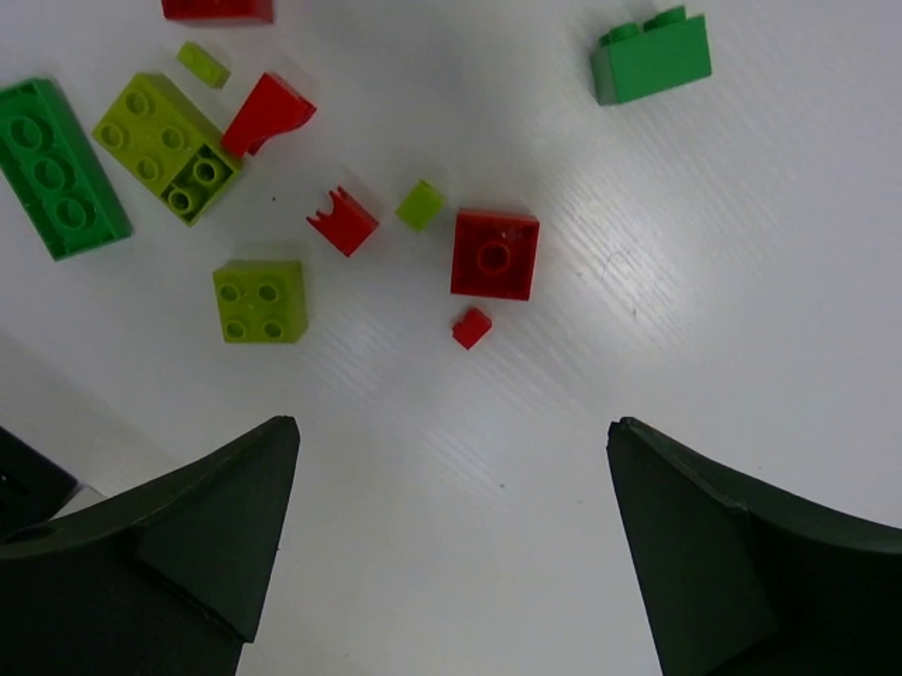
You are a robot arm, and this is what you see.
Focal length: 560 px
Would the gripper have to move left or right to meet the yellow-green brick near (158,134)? left
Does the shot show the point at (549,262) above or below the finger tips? above
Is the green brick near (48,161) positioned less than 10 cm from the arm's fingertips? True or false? false
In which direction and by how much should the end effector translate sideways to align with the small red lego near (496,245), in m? right: 0.017
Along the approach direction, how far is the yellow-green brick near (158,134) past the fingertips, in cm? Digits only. 11.0
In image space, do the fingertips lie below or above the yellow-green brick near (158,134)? below
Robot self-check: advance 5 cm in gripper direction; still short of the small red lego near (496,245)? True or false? true
